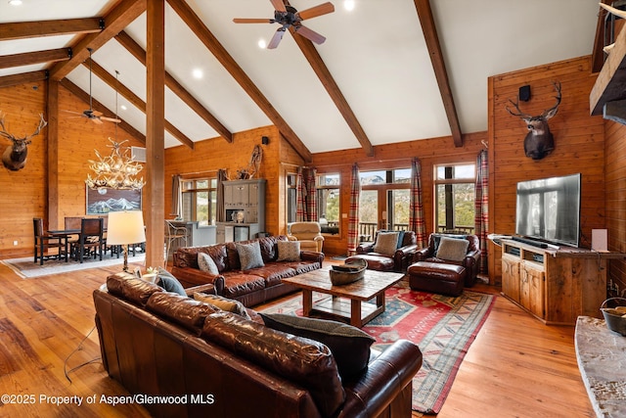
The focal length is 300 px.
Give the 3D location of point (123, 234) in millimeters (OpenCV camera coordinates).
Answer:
(-1709, 230, 2697)

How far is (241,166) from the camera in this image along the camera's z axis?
8.72 metres

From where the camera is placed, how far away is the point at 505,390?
2.23 m

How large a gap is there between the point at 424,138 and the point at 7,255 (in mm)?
10740

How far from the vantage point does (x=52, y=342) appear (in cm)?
300

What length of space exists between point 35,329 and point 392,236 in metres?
5.32

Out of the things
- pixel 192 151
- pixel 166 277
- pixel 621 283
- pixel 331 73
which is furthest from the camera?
pixel 192 151

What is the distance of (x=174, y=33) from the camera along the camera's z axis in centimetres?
602

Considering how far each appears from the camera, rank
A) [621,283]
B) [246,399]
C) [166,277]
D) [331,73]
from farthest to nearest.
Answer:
[331,73] > [621,283] > [166,277] > [246,399]

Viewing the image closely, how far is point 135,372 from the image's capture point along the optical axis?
199 centimetres

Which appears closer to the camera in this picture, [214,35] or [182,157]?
[214,35]

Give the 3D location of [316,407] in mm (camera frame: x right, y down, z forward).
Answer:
(12, 706, 1062)

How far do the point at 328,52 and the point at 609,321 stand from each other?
5.17 meters

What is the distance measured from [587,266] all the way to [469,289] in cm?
176

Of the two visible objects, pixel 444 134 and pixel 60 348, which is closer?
pixel 60 348

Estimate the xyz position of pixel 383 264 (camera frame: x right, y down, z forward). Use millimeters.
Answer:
(1207, 949, 5086)

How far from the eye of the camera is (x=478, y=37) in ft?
14.5

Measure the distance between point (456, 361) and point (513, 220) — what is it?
3208 millimetres

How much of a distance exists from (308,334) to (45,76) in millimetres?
10869

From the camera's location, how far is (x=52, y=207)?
27.6ft

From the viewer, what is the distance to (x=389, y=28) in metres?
4.61

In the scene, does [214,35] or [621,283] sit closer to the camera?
[621,283]

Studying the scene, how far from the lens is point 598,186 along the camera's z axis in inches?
163
